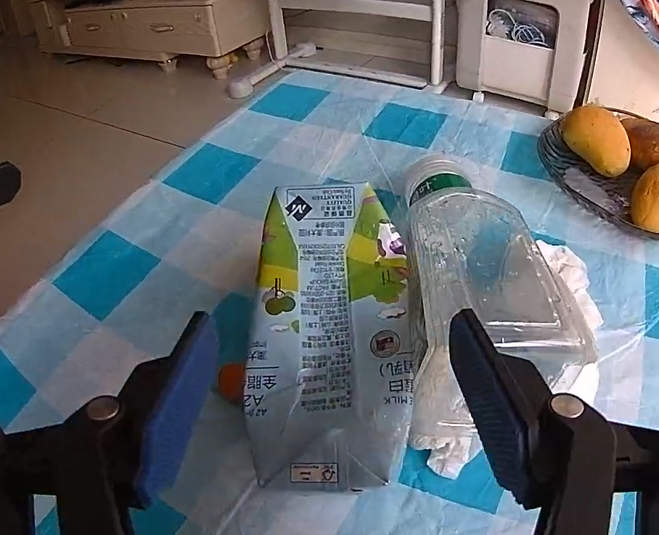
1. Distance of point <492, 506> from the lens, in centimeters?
approximately 15.4 cm
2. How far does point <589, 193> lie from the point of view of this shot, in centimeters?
approximately 26.4 cm
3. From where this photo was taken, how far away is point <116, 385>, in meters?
approximately 0.203 m
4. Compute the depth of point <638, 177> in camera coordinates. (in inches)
approximately 10.7 in
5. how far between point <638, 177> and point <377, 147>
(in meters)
approximately 0.205 m
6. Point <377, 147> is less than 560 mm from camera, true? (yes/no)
yes
